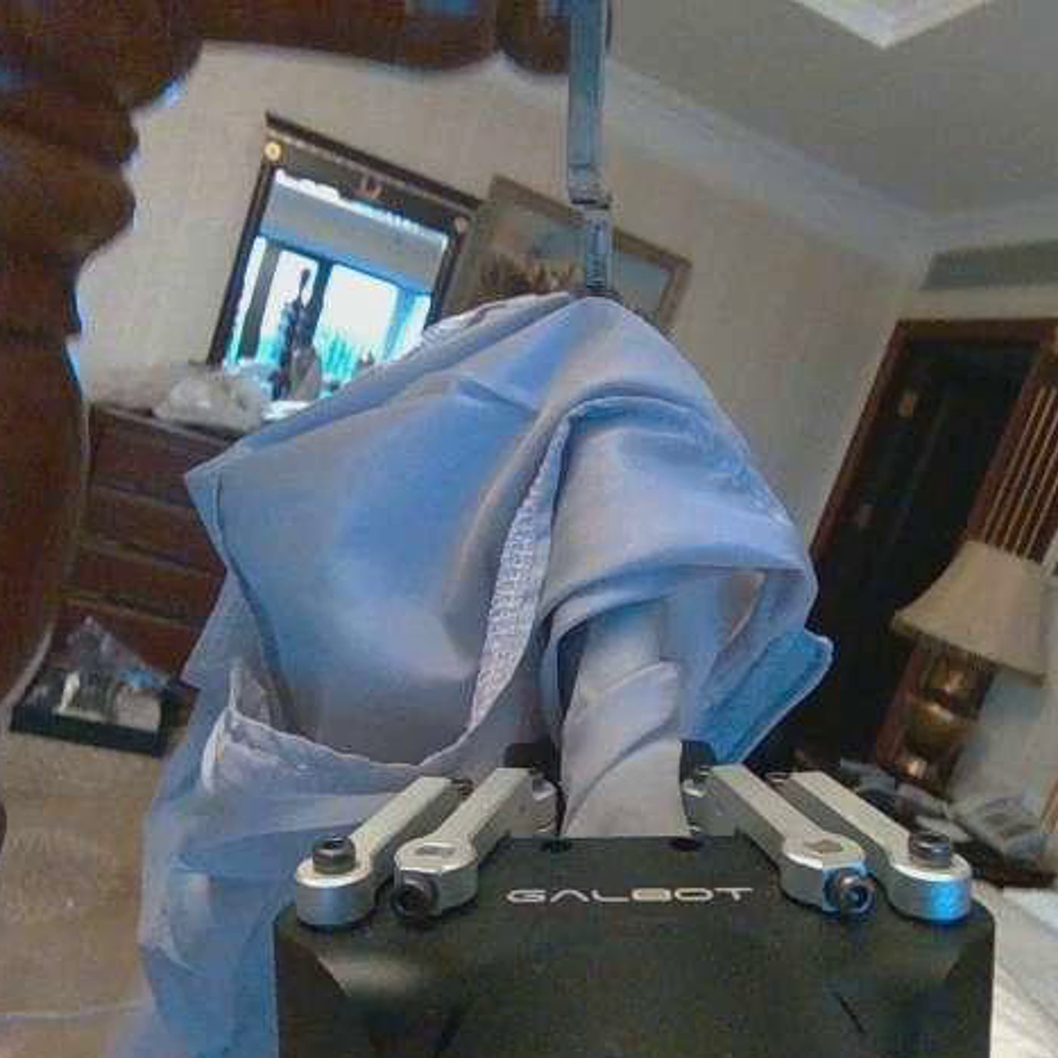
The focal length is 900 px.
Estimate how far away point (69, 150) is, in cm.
24.2
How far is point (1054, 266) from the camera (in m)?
2.982
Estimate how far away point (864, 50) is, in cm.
249.5
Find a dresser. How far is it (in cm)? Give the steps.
Pixel: (146, 578)
Edge pixels: (132, 647), (167, 425)
Span in the image = √((167 - 132)² + (647 - 425)²) = 225 px
Real span ≈ 70.1 cm
Distance from the camera = focal length × real span / span in the image = 900 × 70.1 / 225 = 280.4 cm
